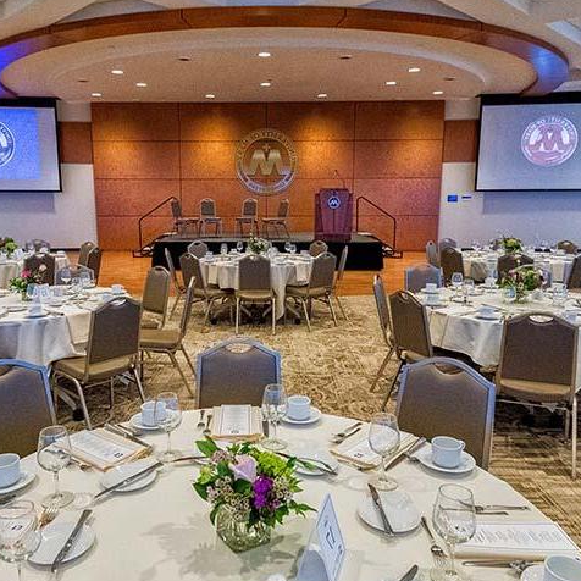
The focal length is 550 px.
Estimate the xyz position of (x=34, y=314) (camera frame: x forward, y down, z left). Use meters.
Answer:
(4.10, 0.18, 1.96)

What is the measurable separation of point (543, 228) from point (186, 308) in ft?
40.3

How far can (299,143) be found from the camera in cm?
1391

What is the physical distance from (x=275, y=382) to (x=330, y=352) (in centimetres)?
340

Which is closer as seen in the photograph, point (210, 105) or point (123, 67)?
point (123, 67)

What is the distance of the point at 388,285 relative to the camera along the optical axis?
10107 millimetres

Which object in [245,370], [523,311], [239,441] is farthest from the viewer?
[523,311]

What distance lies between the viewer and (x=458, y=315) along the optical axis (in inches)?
170

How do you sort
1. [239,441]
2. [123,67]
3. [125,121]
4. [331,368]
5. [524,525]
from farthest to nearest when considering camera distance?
[125,121] > [123,67] > [331,368] > [239,441] > [524,525]

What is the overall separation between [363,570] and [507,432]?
10.2 ft

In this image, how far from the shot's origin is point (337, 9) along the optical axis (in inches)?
276

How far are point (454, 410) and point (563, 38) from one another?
27.1ft

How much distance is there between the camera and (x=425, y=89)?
1220cm

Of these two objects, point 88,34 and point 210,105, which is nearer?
point 88,34

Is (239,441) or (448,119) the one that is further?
(448,119)

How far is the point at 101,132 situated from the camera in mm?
13570

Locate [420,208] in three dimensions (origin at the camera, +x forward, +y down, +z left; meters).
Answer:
(14.31, -2.09, -3.27)

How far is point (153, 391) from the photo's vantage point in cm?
490

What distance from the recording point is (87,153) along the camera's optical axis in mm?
13706

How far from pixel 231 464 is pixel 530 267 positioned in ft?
14.2

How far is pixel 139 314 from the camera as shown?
13.5 ft

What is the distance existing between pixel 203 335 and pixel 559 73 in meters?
8.40

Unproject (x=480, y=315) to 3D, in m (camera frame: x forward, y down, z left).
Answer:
(4.31, 0.19, -1.43)
